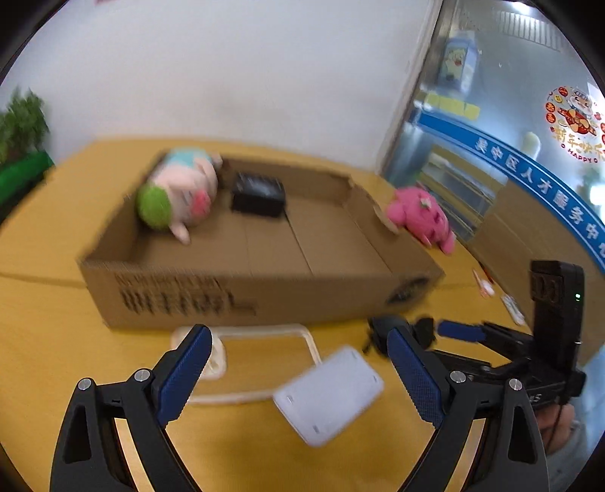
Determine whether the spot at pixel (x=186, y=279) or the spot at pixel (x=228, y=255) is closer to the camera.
the spot at pixel (x=186, y=279)
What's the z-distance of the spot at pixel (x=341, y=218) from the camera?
511 mm
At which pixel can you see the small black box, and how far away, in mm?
(x=259, y=193), 395 mm
